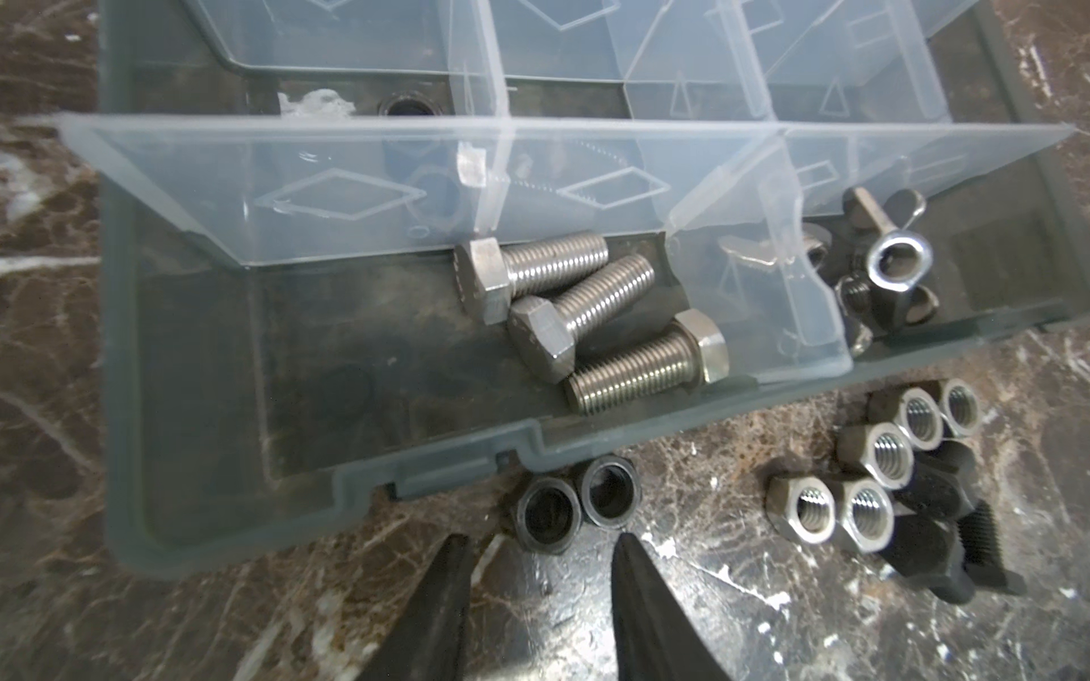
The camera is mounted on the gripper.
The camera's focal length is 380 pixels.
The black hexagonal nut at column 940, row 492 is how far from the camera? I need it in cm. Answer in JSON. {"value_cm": 14.8}
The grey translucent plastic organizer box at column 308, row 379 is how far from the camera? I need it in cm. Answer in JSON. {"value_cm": 11.3}
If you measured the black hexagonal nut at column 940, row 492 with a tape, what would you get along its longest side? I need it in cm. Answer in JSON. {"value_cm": 3.5}
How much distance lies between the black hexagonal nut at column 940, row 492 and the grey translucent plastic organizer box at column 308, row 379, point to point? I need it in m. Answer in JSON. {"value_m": 0.230}
